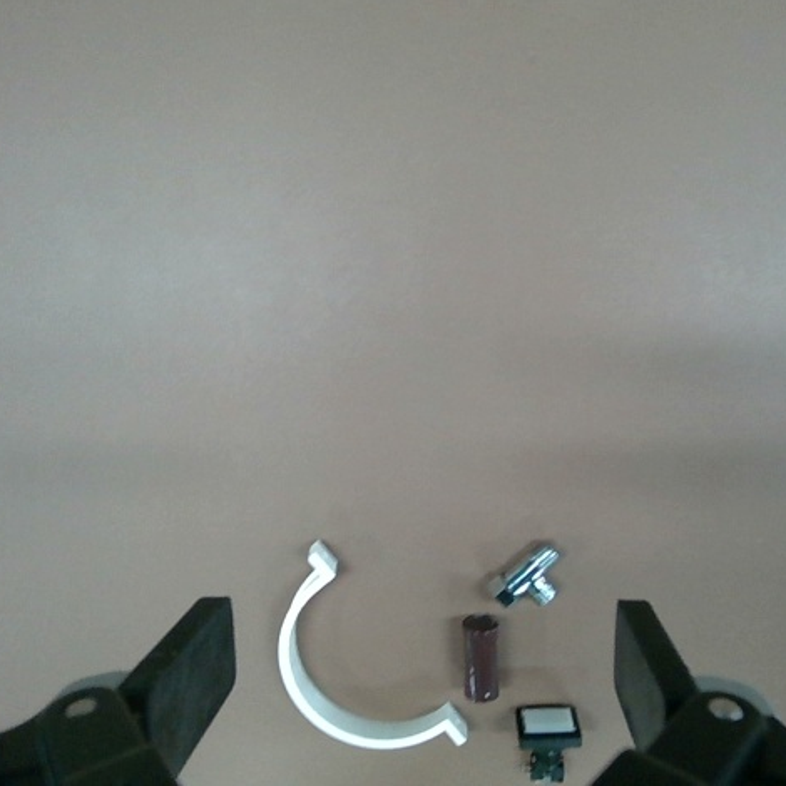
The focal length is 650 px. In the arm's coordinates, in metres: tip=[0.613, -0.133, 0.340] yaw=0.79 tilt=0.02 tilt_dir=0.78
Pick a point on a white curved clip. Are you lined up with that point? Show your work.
White curved clip: pixel (308, 698)
Going straight down, the gripper lands at: (444, 432)
Error right in the picture ~ -0.116 m
Error up in the picture ~ -0.212 m
Picture right, in the arm's axes = (cos(yaw), sin(yaw)) = (cos(0.79), sin(0.79)) = (0.704, 0.710)
Picture up, in the arm's axes = (-sin(yaw), cos(yaw)) = (-0.710, 0.704)
Move = error right * picture right + error up * picture up = -0.116 * (0.704, 0.710) + (-0.212) * (-0.710, 0.704) = (0.069, -0.232) m
New position = tip + move = (0.613, -0.133) + (0.069, -0.232) = (0.682, -0.365) m
Length of the move = sqrt(0.069**2 + (-0.232)**2) = 0.242 m
Lined up (within 0.02 m)? 0.242 >= 0.02, so no
